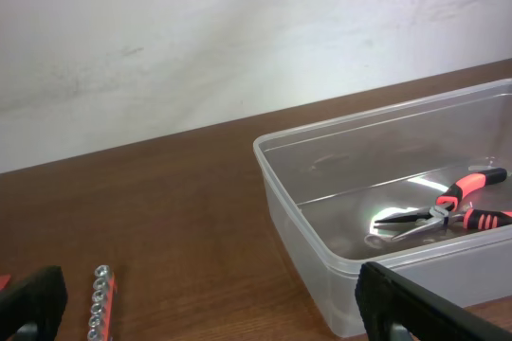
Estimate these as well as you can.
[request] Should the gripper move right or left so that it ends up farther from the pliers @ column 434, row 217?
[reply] Left.
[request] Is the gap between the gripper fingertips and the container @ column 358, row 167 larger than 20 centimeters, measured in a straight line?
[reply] Yes.
